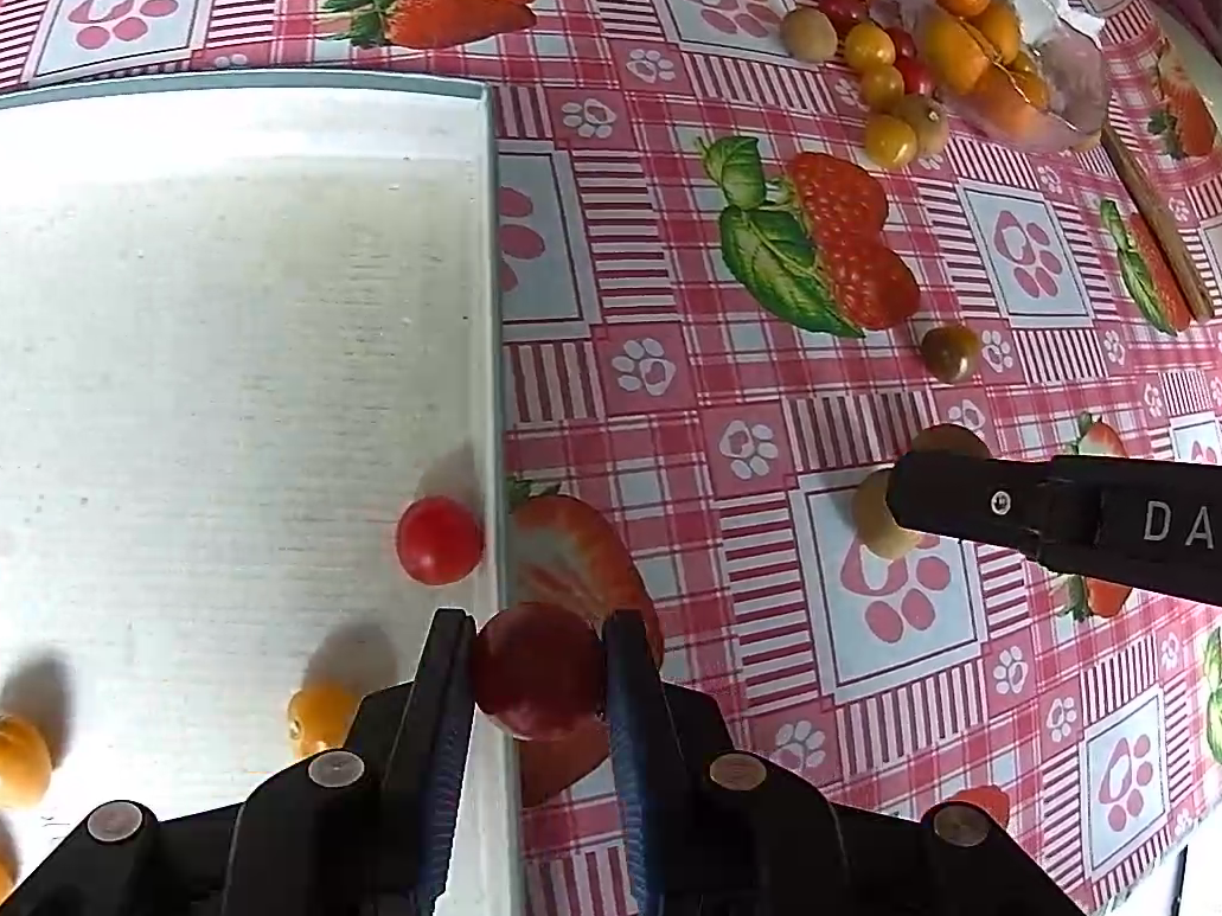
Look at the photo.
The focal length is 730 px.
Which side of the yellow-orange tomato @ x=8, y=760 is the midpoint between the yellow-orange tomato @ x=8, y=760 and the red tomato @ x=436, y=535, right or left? right
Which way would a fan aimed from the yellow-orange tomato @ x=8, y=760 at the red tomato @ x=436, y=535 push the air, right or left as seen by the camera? right
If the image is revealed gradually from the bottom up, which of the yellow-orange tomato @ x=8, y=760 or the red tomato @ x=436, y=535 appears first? the yellow-orange tomato
